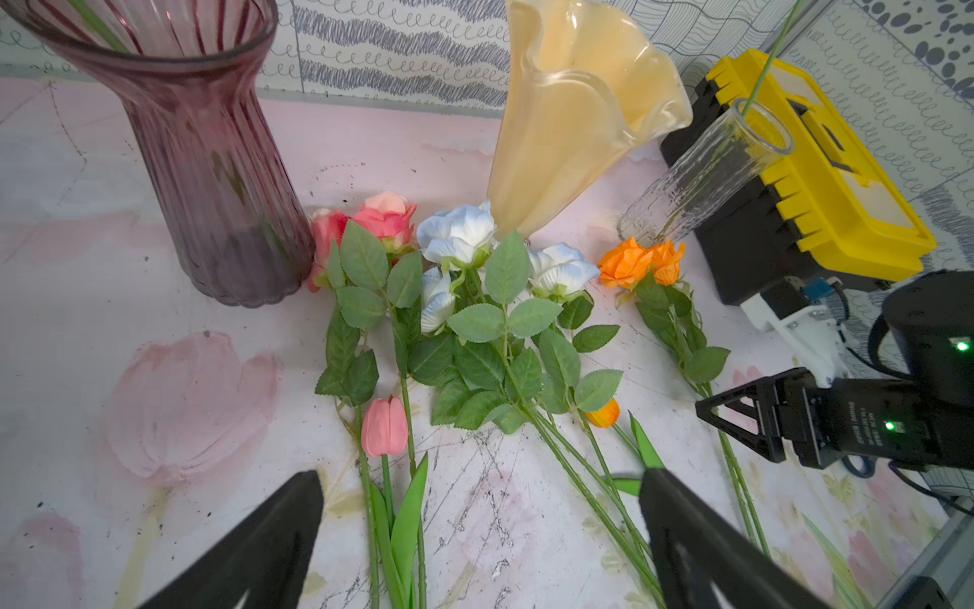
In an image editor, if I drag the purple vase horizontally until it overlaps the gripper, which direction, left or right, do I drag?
right
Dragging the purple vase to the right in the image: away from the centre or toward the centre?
toward the centre
